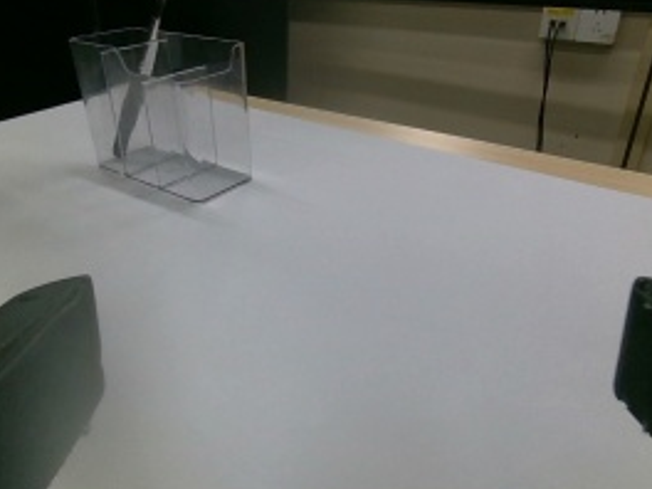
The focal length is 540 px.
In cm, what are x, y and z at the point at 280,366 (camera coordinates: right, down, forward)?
(-2.1, 5.5, 23.8)

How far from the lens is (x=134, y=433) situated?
8.08 inches

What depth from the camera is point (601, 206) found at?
0.370 m

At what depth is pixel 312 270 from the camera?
306mm

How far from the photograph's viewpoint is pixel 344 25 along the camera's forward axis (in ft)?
5.355

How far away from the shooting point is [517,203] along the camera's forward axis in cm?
37.7

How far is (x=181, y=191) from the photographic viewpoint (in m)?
0.383

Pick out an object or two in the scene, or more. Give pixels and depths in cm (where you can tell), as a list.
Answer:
- dark slim brush (134, 90): 36.6 cm
- clear plastic organiser box (181, 112)

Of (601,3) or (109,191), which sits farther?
(601,3)

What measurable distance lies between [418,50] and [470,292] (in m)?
1.393

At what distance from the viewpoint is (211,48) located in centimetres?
38.6

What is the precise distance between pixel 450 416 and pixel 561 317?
0.092 m

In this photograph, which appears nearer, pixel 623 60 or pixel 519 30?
pixel 623 60

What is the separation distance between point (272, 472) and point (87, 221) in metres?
0.243

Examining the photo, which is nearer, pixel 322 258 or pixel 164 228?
pixel 322 258

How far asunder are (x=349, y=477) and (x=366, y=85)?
1593 mm

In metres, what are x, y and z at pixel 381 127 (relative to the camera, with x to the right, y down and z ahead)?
(0.060, -0.127, 0.588)

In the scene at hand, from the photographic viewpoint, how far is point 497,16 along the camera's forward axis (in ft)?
4.586
